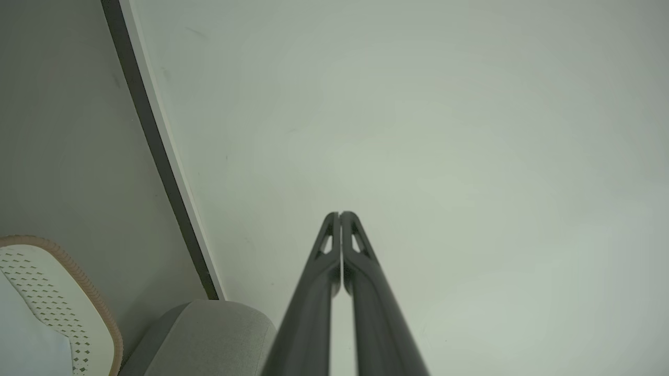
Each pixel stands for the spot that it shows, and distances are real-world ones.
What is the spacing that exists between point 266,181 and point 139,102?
1.149 feet

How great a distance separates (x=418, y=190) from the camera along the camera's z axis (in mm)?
700

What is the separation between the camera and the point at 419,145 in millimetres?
635

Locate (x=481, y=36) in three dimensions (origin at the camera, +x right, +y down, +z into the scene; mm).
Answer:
(299, -334, 510)

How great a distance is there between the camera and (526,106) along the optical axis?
57.0 cm

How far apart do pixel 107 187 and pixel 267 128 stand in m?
0.373

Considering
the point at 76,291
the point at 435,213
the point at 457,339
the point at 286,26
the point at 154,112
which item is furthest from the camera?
the point at 457,339

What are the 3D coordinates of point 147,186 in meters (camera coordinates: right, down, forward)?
(-0.490, -0.032, 0.650)

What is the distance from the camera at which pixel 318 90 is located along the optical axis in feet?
1.885

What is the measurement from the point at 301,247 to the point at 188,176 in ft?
1.274

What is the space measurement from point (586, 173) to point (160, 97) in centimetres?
107.9

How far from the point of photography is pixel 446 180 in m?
0.681

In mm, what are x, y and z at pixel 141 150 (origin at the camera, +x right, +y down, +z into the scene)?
(-489, -123, 629)

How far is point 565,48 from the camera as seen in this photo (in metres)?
0.505

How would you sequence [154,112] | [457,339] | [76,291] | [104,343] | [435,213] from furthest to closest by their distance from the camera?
[457,339] > [435,213] > [154,112] > [104,343] > [76,291]

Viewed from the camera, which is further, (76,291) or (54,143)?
(54,143)

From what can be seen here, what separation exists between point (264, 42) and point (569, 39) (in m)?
0.632

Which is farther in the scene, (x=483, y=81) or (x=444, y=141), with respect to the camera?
(x=444, y=141)

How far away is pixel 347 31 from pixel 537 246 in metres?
0.815

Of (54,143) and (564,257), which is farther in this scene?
(564,257)

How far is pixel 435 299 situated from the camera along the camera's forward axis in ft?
3.037

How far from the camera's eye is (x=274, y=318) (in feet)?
3.331

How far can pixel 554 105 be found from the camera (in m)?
0.563
